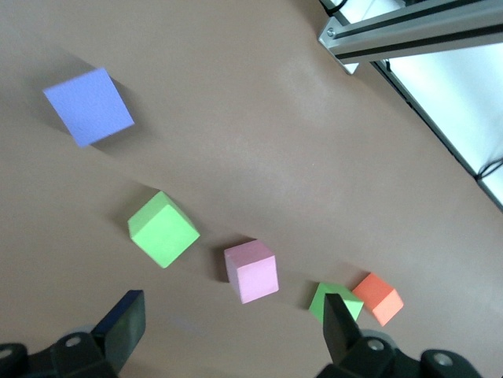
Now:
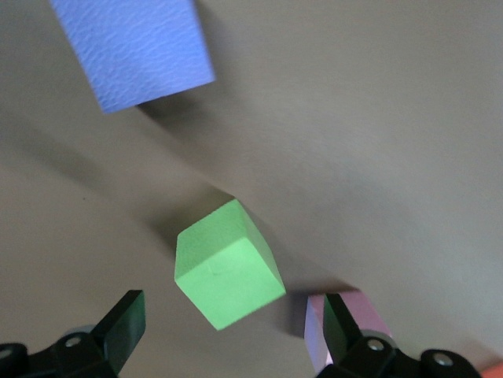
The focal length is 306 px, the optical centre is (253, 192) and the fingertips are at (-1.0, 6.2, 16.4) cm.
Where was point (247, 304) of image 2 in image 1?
[180, 247]
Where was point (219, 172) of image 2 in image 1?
[147, 175]
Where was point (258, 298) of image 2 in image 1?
[185, 242]
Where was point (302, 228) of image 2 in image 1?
[208, 203]
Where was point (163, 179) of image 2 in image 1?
[112, 186]
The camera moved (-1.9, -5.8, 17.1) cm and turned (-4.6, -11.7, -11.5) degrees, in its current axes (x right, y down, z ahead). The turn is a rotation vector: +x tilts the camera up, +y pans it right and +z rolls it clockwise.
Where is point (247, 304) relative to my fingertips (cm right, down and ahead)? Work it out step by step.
Same point in image 1: (180, 247)
Lens distortion: small
With the camera's turn undone = (180, 247) rotated by (4.6, 11.7, 11.5) degrees = (237, 212)
Shift in y = 212 - 304 = -92 px
Pixels from centre = 212 - 192 = 20 px
Depth = (focal length · move down - pixels from centre · move ahead) / shift = (306 · (-5.8) - 20 · 17.1) / (-92) = (-1774.8 - 342) / (-92) = -2116.8 / (-92) = 23.0 cm
Right of the camera = (x - centre x) · depth / focal length = (247 - 253) · 23.0 / 306 = -0.5 cm
Down from the camera = (y - centre y) · depth / focal length = (304 - 192) · 23.0 / 306 = 8.4 cm
Offset = (right, down, depth) - fingertips = (-0.5, 8.4, 23.0) - (-1.0, 6.2, 16.4) = (0.5, 2.2, 6.6) cm
Between the fingers? no
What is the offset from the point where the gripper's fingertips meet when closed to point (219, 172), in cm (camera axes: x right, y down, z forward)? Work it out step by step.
Same point in image 1: (147, 175)
Lens distortion: small
With the camera's turn undone = (147, 175) rotated by (4.6, 11.7, 11.5) degrees = (220, 138)
Shift in y = 138 - 172 = -34 px
Pixels from centre = 138 - 192 = -54 px
Depth = (focal length · move down - pixels from centre · move ahead) / shift = (306 · (-5.8) - (-54) · 17.1) / (-34) = (-1774.8 - (-923.4)) / (-34) = -851.4 / (-34) = 25.0 cm
Right of the camera = (x - centre x) · depth / focal length = (219 - 253) · 25.0 / 306 = -2.8 cm
Down from the camera = (y - centre y) · depth / focal length = (172 - 192) · 25.0 / 306 = -1.6 cm
Offset = (right, down, depth) - fingertips = (-2.8, -1.6, 25.0) - (-1.0, 6.2, 16.4) = (-1.8, -7.8, 8.6) cm
Between the fingers? no
